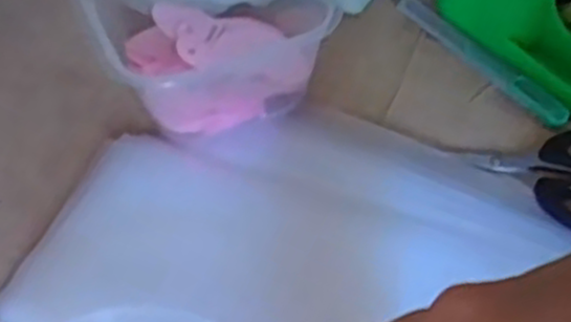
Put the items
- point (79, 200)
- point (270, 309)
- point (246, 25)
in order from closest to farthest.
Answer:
point (270, 309) → point (79, 200) → point (246, 25)

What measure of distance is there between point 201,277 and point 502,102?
191mm

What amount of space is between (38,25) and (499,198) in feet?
0.918

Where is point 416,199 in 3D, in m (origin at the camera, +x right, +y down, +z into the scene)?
(0.065, 0.019, 0.410)

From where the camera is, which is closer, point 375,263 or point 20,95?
point 375,263

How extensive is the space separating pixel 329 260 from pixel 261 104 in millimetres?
100

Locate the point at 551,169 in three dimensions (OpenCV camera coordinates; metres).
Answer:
(0.137, 0.004, 0.416)

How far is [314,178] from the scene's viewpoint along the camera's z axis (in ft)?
1.379

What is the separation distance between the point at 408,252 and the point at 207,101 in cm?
12.4

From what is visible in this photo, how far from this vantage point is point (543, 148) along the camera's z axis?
42.4cm

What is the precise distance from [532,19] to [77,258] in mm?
260

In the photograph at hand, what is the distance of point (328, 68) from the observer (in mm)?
472

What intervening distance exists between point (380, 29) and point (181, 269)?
200 millimetres

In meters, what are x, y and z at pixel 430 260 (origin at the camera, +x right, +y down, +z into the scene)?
(0.068, 0.047, 0.388)

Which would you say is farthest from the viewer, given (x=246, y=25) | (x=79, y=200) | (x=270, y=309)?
(x=246, y=25)

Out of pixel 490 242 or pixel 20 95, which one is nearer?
pixel 490 242

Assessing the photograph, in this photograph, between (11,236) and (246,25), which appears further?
(246,25)

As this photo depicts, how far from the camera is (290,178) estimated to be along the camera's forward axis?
1.376 feet

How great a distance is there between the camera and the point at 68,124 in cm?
45.6

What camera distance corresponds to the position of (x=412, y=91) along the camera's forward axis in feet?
1.500

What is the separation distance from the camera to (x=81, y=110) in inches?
18.09

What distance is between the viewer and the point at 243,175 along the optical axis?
0.421m

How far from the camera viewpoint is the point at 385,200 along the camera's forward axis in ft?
1.350
